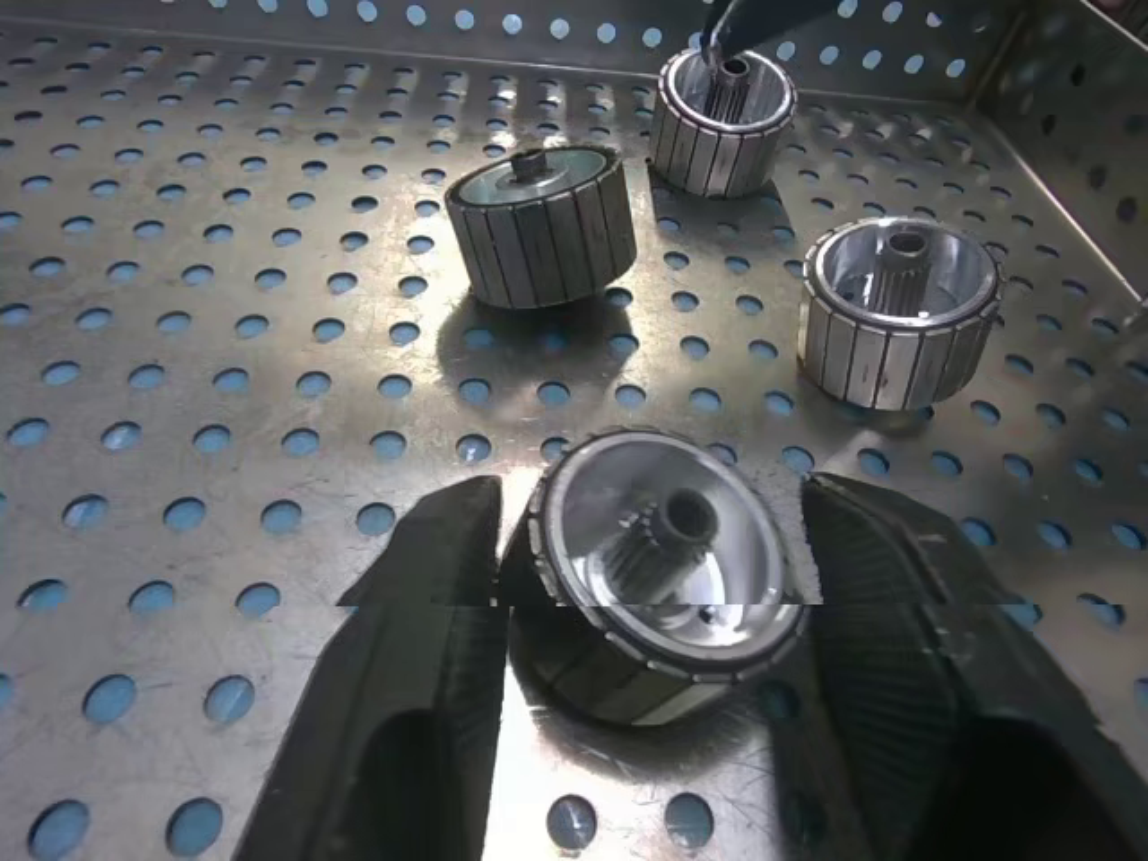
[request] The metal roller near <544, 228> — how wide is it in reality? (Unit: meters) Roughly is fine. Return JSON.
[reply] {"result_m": 0.03}
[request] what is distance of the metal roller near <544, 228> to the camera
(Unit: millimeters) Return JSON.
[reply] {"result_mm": 136}
